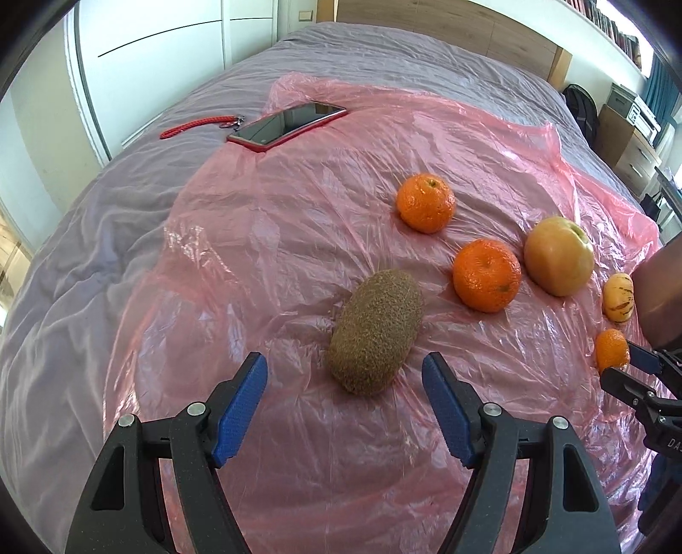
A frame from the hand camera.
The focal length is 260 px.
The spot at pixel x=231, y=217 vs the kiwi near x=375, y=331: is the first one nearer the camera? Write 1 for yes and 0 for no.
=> 0
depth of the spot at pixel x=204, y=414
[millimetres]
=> 68mm
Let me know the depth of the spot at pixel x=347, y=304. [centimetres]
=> 13.7cm
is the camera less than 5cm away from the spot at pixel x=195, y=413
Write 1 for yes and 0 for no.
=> 0
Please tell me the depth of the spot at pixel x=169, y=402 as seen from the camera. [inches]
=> 3.9in
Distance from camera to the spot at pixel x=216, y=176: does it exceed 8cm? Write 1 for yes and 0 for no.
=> 1
